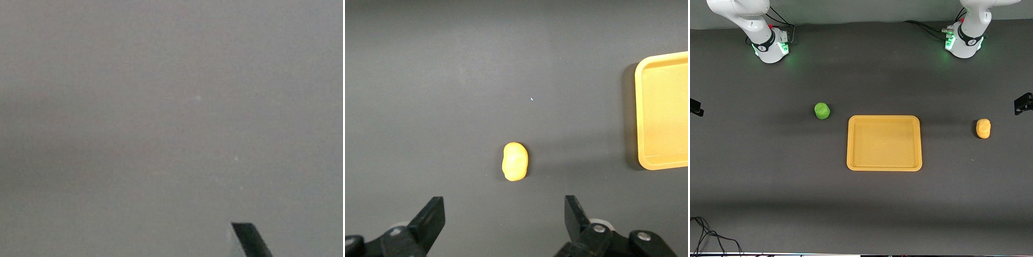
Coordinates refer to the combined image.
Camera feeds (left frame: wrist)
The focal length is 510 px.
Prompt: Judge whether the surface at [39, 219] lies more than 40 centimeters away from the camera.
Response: Yes.

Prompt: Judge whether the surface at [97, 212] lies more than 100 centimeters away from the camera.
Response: No.

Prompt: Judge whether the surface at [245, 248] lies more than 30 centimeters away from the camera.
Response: No.

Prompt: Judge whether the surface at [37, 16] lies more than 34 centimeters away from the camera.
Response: Yes.

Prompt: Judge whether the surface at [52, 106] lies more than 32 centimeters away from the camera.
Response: Yes.

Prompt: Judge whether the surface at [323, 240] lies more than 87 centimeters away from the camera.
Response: No.

